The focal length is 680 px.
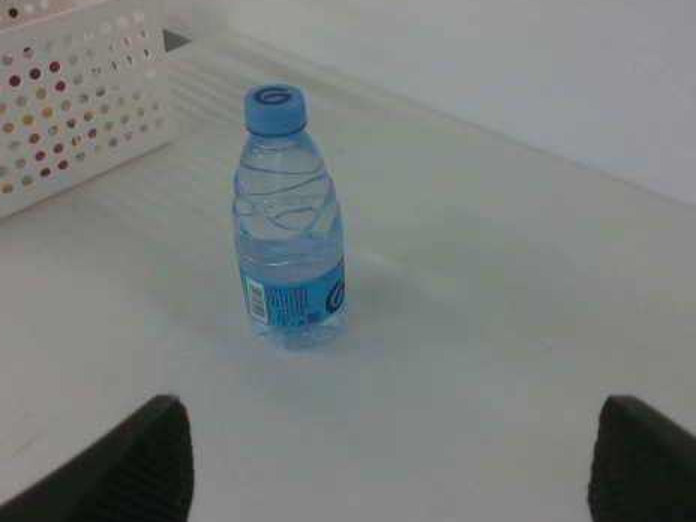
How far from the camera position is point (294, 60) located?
2.565ft

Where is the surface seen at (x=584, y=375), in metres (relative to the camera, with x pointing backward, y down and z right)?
(-0.421, 0.071, 0.147)

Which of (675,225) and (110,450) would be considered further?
(675,225)

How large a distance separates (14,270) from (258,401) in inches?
8.93

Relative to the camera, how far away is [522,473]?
36.9 cm

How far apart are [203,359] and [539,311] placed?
229 millimetres

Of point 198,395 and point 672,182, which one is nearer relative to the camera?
point 198,395

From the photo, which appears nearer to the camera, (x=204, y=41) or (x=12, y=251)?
(x=12, y=251)

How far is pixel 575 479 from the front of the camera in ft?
1.199

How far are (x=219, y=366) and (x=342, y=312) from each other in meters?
0.086

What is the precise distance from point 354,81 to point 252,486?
49.2 cm

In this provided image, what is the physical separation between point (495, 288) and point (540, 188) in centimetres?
14.0

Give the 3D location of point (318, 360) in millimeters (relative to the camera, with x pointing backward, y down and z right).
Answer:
(-437, 64, -19)

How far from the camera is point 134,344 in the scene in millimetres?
450

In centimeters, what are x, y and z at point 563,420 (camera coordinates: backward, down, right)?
(-39.5, 9.3, 12.6)

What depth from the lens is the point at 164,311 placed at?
0.474 meters

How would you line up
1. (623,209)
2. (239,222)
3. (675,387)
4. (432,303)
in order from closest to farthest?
(239,222) < (675,387) < (432,303) < (623,209)

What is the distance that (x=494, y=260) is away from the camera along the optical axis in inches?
20.06

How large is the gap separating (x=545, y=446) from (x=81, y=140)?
43.2cm

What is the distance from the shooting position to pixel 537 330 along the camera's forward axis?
45.1 centimetres

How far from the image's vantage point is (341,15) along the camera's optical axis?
715 mm

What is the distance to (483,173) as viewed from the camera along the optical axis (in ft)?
1.963

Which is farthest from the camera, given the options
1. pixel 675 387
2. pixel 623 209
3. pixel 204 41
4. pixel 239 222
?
pixel 204 41
